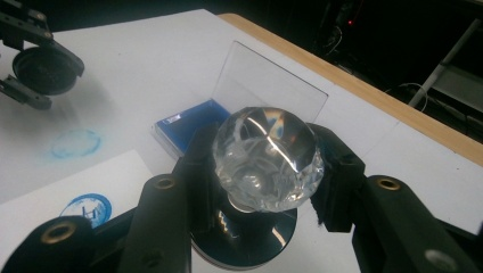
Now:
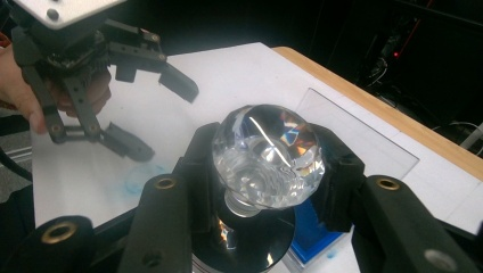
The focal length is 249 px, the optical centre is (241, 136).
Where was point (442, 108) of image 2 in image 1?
[392, 72]
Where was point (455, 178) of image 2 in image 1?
[379, 119]
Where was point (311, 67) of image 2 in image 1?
[256, 31]
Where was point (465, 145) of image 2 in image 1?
[412, 103]
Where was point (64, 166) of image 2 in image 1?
out of view
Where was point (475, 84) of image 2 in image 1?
[418, 47]
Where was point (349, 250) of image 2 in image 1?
hidden
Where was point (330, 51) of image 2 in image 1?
[286, 21]
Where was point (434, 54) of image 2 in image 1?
[383, 19]
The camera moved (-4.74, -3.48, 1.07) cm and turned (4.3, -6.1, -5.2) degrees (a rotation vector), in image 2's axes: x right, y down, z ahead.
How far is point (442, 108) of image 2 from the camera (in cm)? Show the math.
In image 1: (392, 72)
Lens distortion: small
Corrected for the turn = (392, 72) rotated by (-4.3, 6.1, 5.2) degrees = (433, 103)
Parallax in x = 433 - 442 = -9 px, too small to triangulate
Estimated depth ≈ 150.9 cm
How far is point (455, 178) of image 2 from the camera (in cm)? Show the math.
In image 1: (379, 119)
Lens distortion: small
Corrected for the turn = (379, 119) rotated by (-4.3, 6.1, 5.2) degrees = (416, 152)
Parallax in x = 416 - 455 = -39 px
Pixels from centre = 416 - 241 = 175 px
Depth = (focal length * move right - pixels from centre * move ahead) / parallax = (249 * (-4.74) - 175 * 1.07) / (-39) = (-1180.26 - 187.25) / (-39) = -1367.51 / (-39) = 35.1 cm
